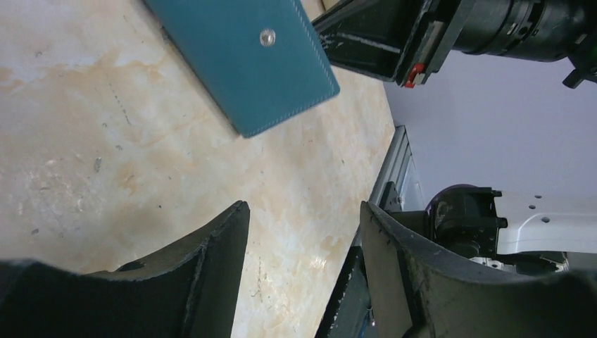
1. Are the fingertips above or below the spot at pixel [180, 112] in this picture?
Below.
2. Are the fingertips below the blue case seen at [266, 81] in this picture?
Yes.
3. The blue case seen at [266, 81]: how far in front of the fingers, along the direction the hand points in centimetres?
8.1cm.
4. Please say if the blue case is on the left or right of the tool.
Left.
